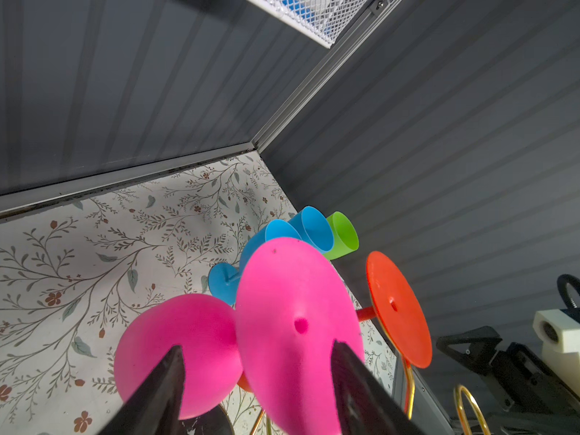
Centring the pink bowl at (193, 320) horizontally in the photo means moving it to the right.
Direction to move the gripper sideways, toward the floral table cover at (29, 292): left.
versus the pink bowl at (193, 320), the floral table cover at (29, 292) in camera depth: farther
